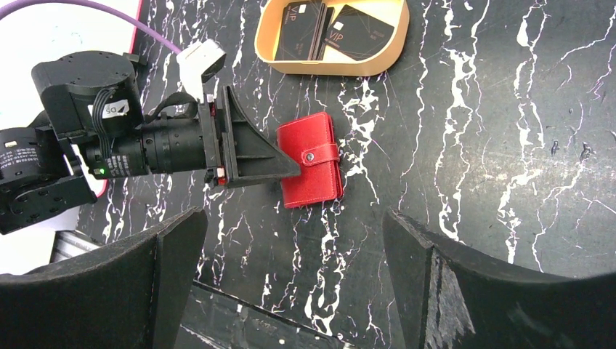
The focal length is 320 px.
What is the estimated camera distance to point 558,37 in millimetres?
286

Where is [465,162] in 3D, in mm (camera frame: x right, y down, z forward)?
(155, -15, 310)

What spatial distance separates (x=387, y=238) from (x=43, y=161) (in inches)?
11.53

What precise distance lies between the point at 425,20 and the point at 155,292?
37.3cm

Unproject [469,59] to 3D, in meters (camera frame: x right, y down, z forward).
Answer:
(0.166, -0.122, 0.321)

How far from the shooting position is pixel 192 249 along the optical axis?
132 mm

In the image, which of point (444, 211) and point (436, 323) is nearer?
point (436, 323)

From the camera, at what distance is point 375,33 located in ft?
1.212

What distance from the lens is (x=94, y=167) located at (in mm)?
294

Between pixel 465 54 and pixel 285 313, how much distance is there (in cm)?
35.5

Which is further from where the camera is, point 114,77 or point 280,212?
point 280,212

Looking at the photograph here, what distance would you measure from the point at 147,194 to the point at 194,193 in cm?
12.0

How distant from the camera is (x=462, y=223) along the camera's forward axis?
0.999ft

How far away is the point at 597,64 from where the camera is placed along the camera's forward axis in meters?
0.269

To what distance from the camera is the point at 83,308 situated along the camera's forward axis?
0.067 m

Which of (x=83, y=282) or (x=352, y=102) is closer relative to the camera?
(x=83, y=282)

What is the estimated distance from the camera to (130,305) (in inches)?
3.36

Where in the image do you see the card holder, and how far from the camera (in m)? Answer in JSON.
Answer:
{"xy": [312, 169], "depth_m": 0.369}
